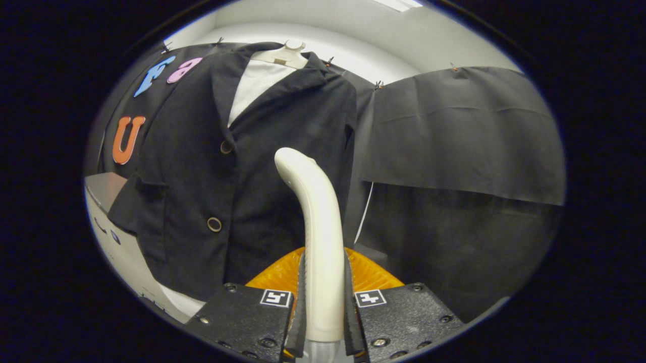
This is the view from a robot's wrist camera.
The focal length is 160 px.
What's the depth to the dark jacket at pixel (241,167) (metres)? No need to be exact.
0.20
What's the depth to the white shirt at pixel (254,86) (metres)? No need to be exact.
0.21
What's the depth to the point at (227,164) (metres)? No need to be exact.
0.19
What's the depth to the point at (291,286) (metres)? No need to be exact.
0.08
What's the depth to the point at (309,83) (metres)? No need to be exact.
0.24
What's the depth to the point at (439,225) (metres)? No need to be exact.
0.46
